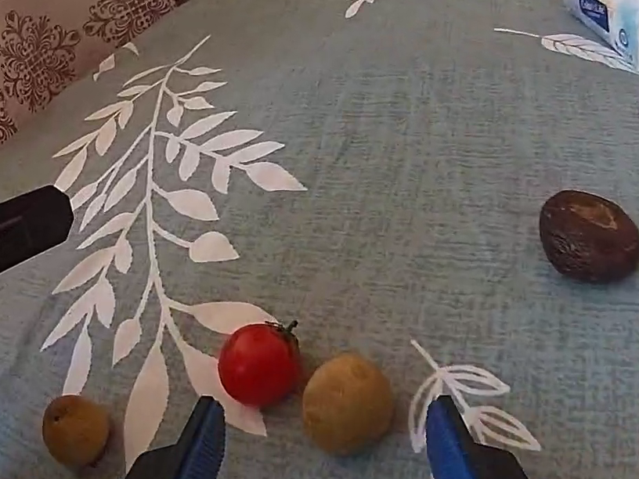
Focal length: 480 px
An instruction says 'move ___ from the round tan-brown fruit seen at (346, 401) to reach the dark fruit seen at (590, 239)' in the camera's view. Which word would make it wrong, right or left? Left
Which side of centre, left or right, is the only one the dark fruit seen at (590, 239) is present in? Right
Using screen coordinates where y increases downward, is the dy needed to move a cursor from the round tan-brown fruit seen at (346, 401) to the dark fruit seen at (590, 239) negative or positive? Negative
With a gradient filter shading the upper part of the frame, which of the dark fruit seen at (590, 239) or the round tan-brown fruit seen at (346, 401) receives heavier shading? The dark fruit
